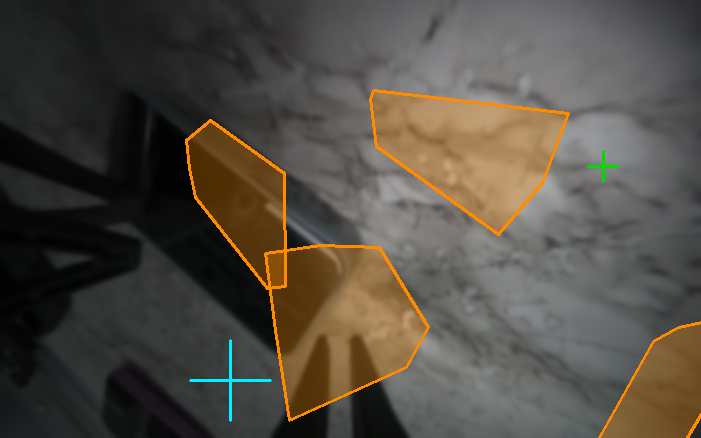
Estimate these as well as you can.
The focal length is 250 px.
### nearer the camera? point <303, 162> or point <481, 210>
Point <481, 210>

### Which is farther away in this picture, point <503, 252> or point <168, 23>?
Point <168, 23>

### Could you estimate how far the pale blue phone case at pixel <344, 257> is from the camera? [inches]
4 in

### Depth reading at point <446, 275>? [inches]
4 in

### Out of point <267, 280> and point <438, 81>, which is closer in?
Point <438, 81>

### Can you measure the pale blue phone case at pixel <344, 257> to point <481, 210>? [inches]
2 in

